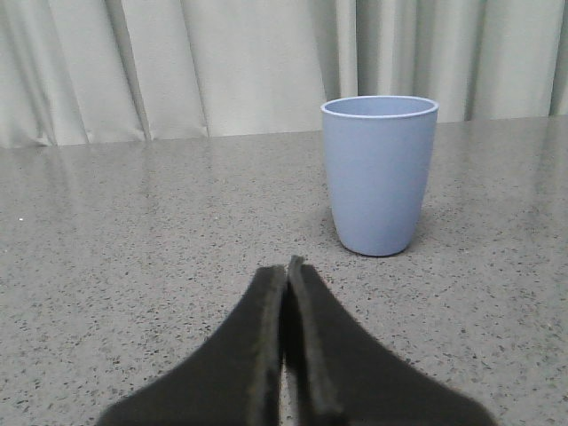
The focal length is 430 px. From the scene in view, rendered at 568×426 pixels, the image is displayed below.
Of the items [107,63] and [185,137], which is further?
[185,137]

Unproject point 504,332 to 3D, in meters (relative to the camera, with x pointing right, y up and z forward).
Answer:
(0.118, -0.075, 0.236)

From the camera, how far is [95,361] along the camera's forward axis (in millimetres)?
230

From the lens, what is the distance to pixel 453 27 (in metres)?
0.642

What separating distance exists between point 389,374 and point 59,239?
365mm

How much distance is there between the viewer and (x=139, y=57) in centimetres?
61.3

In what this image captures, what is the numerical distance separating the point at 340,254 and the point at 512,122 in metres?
0.488

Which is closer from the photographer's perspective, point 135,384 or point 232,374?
point 232,374

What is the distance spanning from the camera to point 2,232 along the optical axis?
0.387 metres

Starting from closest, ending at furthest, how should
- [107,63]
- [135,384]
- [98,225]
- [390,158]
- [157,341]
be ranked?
1. [135,384]
2. [157,341]
3. [390,158]
4. [98,225]
5. [107,63]

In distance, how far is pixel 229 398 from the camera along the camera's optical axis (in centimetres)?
6.1

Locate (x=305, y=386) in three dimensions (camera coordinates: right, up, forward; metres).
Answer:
(0.004, -0.033, 0.075)

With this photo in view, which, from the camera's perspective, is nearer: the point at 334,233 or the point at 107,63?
the point at 334,233

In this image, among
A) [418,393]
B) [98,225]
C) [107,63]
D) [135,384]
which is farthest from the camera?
[107,63]

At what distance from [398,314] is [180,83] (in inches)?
19.49

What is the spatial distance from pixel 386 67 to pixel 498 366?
52.0 centimetres

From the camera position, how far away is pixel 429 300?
265mm

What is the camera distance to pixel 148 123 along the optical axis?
0.657 m

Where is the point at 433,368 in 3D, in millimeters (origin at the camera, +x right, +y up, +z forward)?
(73, -86, 214)

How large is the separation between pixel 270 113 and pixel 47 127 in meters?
0.338

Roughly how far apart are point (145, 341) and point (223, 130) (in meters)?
0.472

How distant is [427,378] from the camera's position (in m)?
0.067

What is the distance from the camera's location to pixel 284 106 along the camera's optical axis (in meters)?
0.658
